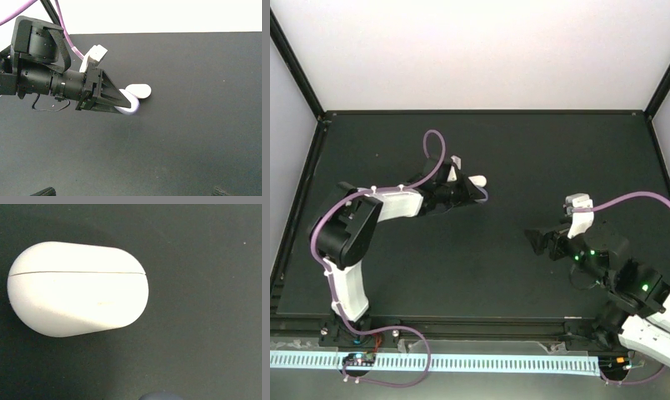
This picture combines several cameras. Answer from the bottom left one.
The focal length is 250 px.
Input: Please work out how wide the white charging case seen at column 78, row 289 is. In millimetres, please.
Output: ~39 millimetres.
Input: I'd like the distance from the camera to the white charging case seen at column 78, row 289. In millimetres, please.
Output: ~105 millimetres.
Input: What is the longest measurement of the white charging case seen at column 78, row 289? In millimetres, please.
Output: ~65 millimetres.
